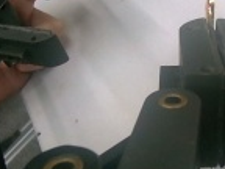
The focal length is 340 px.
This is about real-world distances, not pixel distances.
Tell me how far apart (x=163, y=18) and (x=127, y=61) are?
0.046 metres

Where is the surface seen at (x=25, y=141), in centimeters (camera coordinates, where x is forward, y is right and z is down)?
(141.2, -31.6, 21.2)

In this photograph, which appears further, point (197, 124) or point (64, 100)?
point (64, 100)

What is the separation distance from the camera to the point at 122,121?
9.76 inches

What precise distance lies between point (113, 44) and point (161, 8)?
0.167ft

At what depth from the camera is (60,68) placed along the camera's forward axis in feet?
1.052

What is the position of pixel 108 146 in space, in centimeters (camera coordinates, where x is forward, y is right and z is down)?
(24.6, -0.1, 4.2)

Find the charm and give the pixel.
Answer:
(211, 4)

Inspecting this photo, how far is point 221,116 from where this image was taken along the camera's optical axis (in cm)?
8.3

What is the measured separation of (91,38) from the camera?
0.313 meters

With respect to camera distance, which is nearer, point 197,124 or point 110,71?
point 197,124

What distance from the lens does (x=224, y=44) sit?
0.092 m

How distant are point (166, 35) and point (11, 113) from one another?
1360 millimetres

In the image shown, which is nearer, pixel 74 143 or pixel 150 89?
pixel 150 89

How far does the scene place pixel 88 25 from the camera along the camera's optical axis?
1.065ft

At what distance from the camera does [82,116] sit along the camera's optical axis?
275 millimetres

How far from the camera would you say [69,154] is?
6.6 centimetres
